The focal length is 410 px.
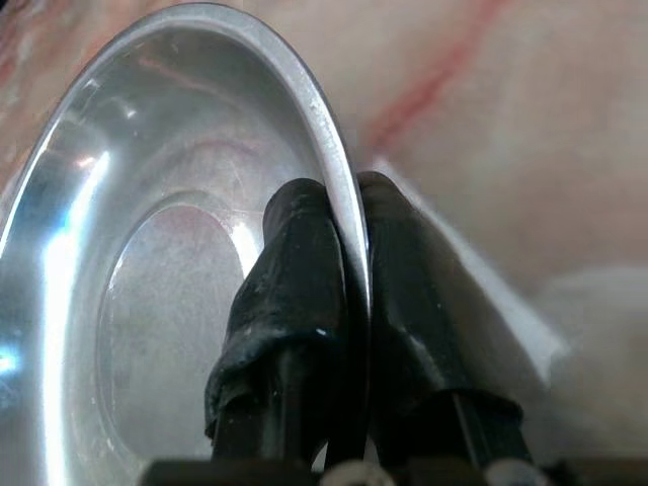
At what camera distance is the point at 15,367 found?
176 millimetres

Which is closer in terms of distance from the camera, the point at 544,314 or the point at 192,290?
the point at 544,314

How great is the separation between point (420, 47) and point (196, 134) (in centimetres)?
8.2

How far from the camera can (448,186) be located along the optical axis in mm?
107

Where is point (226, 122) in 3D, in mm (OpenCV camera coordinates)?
(-33, -39, 137)

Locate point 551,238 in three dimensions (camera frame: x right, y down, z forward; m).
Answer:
(0.049, 0.000, 0.089)

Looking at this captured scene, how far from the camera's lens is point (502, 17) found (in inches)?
4.55

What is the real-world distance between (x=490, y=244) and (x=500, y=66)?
0.05 meters

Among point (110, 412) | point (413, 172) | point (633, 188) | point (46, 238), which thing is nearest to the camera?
point (633, 188)

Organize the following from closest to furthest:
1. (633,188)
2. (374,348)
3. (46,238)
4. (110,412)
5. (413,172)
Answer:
1. (374,348)
2. (633,188)
3. (413,172)
4. (110,412)
5. (46,238)

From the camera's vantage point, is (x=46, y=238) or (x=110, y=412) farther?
(x=46, y=238)

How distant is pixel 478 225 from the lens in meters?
0.10

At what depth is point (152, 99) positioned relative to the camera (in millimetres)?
152

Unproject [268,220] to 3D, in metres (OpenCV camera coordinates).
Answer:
(-0.011, -0.004, 0.084)

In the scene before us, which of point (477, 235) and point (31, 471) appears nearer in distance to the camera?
point (477, 235)

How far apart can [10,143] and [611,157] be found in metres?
0.40

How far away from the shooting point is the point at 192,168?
0.15 metres

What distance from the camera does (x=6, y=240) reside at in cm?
17.9

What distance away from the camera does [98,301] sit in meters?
0.17

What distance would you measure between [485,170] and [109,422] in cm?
15.5

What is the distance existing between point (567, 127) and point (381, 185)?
4.8 centimetres

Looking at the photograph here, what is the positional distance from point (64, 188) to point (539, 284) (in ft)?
0.62

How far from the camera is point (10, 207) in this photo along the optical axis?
0.576 feet
